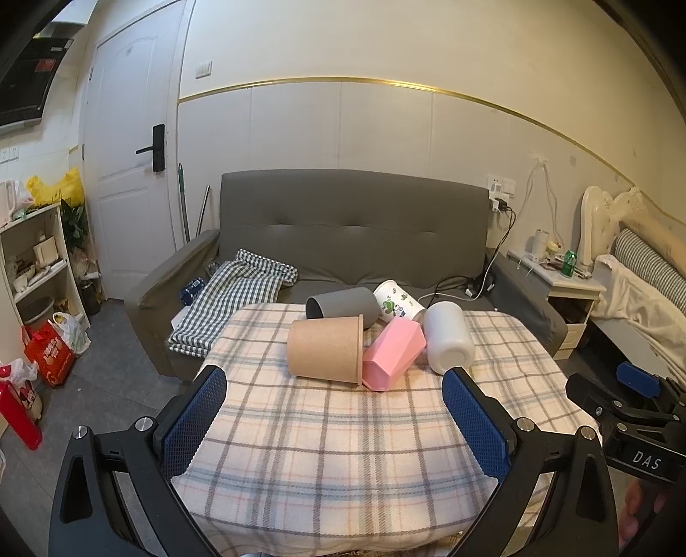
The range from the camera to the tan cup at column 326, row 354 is 29 cm.
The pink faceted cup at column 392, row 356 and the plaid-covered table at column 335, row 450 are 13 cm apart.
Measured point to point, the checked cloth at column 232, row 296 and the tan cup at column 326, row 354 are 62 cm apart.
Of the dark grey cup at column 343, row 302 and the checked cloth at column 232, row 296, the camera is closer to the dark grey cup.
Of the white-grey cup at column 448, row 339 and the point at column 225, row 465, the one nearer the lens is the point at column 225, row 465.
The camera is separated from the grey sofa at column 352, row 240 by 103 cm.
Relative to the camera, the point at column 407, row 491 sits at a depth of 19 cm.
